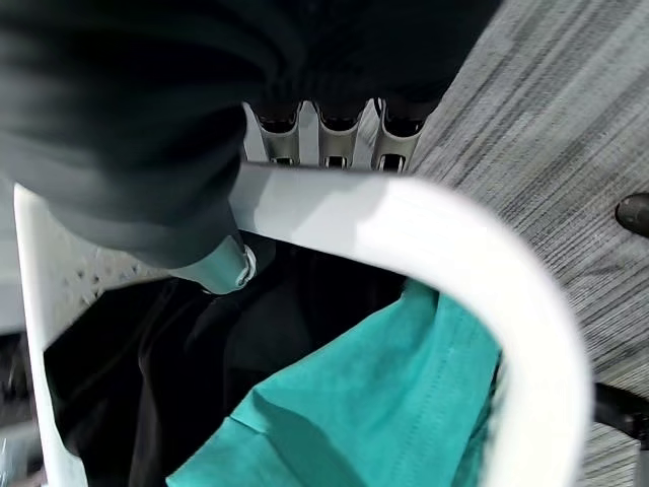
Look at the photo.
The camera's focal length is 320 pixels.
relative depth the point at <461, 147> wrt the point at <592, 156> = 5.4 inches
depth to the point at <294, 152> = 5.6 inches
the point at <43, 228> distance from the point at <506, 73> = 28.3 inches
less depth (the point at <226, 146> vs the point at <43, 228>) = The point at <226, 146>
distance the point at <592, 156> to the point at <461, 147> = 8.2 inches
